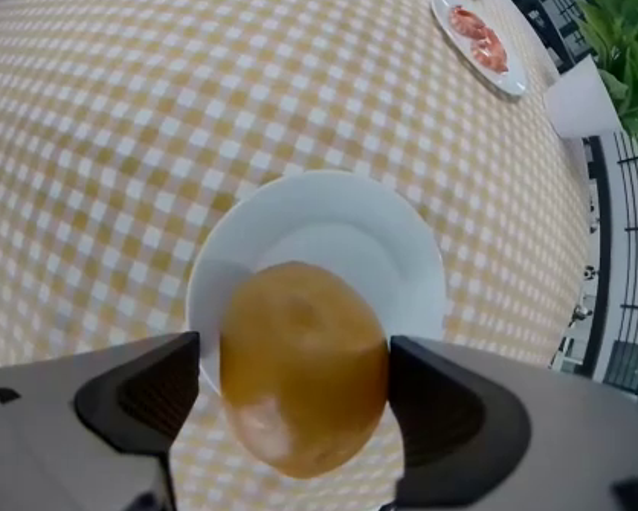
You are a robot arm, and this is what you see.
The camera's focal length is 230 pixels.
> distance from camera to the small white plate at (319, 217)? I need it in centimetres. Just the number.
12.8
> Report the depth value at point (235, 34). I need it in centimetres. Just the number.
10.8
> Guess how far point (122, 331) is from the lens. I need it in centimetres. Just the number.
10.3
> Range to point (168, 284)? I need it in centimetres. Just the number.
10.9
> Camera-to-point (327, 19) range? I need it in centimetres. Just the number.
12.5
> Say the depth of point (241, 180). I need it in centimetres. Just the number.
11.6
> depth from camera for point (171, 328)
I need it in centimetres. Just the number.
11.1
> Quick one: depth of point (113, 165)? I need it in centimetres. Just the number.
9.5
